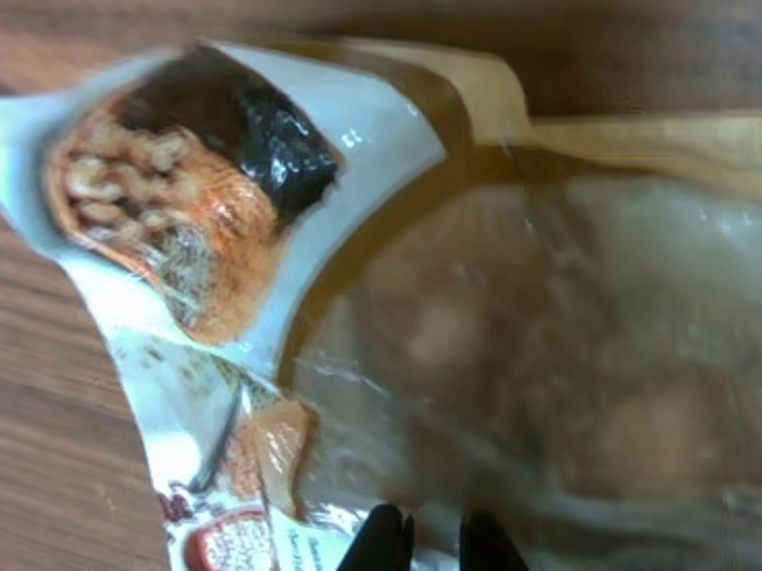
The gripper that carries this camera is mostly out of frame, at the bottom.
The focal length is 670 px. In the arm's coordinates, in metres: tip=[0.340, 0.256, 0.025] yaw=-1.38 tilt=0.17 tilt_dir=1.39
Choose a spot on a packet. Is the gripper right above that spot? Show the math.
Packet: pixel (603, 348)
Spot straight below the gripper: (465, 481)
Gap right in the image ~ 0.020 m
Gap up in the image ~ 0.022 m
Image right, in the arm's axes = (cos(yaw), sin(yaw)) = (cos(-1.38), sin(-1.38)) = (0.190, -0.982)
Image up, in the arm's axes = (-sin(yaw), cos(yaw)) = (0.982, 0.190)
Move = gap right * image right + gap up * image up = 0.020 * (0.190, -0.982) + 0.022 * (0.982, 0.190) = (0.025, -0.015) m
Target = tip + move = (0.340, 0.256) + (0.025, -0.015) = (0.365, 0.241) m
Distance to move = sqrt(0.025**2 + (-0.015)**2) = 0.029 m
Lined up (within 0.02 m)? 0.029 >= 0.02, so no
